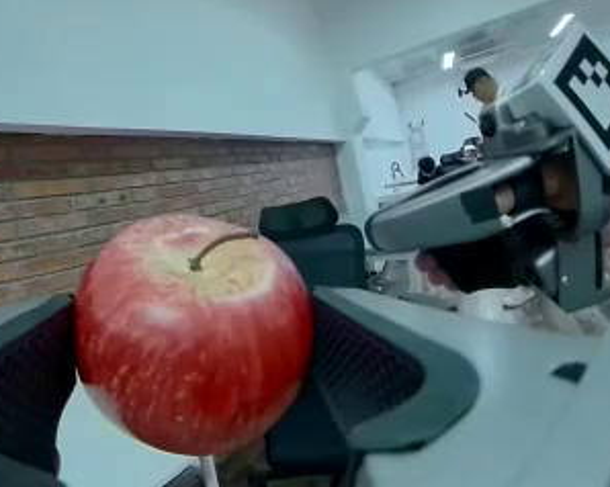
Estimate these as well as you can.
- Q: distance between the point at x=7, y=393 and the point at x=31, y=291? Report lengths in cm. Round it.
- Roughly 92 centimeters
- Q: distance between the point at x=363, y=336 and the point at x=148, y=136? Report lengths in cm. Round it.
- Roughly 118 centimeters
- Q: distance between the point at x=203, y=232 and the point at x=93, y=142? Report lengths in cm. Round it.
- Roughly 104 centimeters
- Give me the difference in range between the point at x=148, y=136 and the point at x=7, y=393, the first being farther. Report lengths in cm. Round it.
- Roughly 96 centimeters
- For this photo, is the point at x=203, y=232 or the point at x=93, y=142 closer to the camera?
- The point at x=203, y=232
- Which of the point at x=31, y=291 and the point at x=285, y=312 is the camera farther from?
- The point at x=31, y=291
